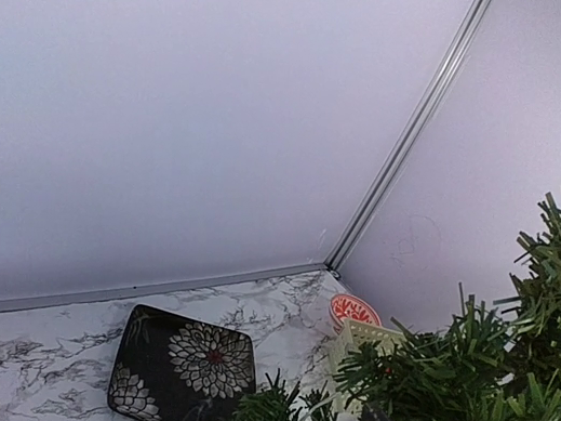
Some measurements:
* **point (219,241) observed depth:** 664 mm
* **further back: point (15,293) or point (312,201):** point (312,201)
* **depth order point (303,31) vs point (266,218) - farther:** point (266,218)
